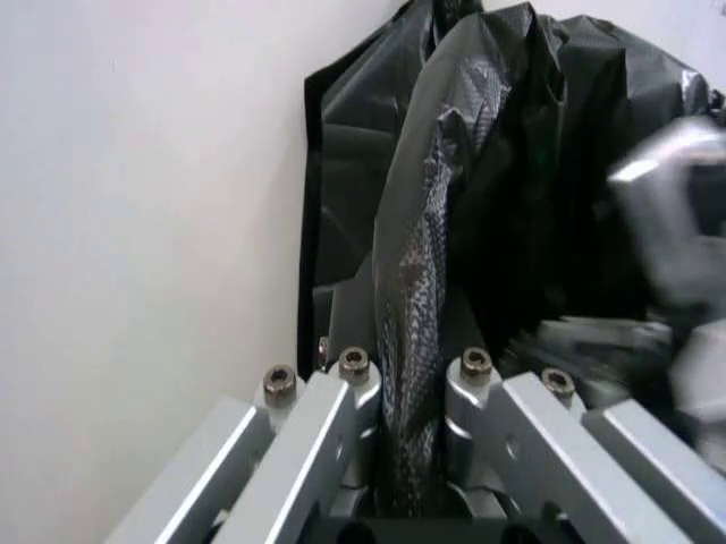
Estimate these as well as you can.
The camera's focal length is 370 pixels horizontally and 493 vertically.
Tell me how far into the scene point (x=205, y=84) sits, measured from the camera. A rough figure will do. Around 34 centimeters.
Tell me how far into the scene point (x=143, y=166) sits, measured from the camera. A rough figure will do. Around 34 centimeters.
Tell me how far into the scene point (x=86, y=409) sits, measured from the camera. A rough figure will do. Around 37 centimeters.
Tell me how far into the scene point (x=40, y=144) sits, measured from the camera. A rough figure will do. Around 31 centimeters.
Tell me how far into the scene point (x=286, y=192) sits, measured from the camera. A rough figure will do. Around 39 centimeters.
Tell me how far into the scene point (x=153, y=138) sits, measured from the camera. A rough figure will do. Around 34 centimeters.
